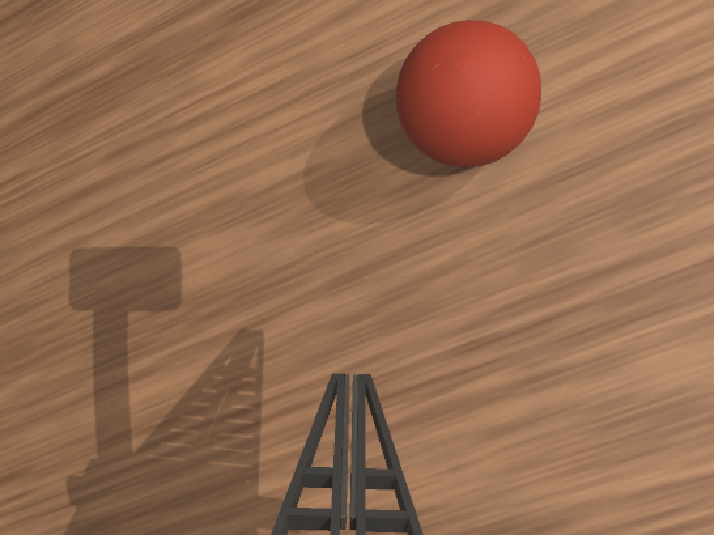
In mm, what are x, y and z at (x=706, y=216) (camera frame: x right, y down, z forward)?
(137, -20, 258)

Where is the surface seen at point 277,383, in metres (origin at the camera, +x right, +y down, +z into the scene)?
(-0.036, 0.053, 0.295)

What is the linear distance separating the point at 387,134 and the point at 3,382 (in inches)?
9.19

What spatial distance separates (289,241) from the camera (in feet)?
0.992

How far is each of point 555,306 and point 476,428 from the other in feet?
0.195

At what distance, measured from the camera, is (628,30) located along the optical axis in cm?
27.4

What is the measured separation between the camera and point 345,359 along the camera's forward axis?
28.9 cm

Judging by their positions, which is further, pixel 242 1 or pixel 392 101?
pixel 242 1

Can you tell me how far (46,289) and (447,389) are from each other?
0.692ft

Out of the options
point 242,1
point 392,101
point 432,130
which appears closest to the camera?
point 432,130

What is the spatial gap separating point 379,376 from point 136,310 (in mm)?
126

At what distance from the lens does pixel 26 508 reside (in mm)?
322

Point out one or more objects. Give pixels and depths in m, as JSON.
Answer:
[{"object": "ball", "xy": [468, 93], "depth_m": 0.232}]

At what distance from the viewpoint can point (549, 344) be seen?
26.7 cm

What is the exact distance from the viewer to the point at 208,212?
315mm

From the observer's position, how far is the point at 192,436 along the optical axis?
303 mm

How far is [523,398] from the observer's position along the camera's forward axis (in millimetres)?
267
